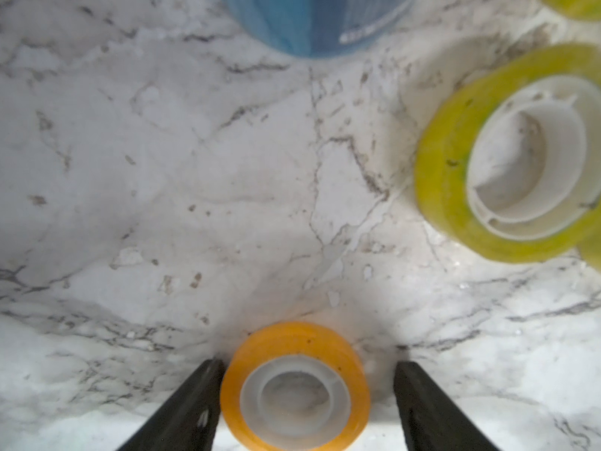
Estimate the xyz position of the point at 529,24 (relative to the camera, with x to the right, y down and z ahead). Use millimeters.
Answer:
(61, -50, 66)

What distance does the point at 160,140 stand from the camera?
0.258 ft

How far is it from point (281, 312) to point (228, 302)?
1.9cm

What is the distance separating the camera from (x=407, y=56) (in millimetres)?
70

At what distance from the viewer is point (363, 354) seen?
0.303 feet

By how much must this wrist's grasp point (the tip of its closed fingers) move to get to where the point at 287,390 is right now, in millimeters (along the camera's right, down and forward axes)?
(-8, 4, -3)

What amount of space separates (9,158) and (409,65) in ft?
0.40

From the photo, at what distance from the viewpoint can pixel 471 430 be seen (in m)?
0.06

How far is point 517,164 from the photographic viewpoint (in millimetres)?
75

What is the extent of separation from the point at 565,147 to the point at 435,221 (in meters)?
0.04

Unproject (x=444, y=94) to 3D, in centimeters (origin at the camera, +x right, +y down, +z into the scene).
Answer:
(4.1, -3.5, 7.1)

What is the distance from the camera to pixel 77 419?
106 mm

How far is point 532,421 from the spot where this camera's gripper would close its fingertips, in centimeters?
9.2

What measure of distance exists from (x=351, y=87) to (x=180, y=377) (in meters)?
0.11

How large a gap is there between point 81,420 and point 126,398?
24mm

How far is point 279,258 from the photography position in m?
0.09

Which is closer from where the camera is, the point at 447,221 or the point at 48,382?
the point at 447,221

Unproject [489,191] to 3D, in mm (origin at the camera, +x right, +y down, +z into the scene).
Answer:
(58, -10, 76)

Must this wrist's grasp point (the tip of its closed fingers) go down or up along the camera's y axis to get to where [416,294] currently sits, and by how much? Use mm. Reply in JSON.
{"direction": "up", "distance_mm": 30}

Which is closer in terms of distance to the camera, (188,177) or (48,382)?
(188,177)

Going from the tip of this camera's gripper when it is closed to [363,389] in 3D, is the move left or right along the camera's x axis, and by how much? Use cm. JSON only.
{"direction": "right", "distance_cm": 1.8}

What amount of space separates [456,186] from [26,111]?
12.3 cm

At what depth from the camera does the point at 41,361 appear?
100 millimetres

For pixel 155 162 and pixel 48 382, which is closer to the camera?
pixel 155 162

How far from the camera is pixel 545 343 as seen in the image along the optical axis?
8.8 cm
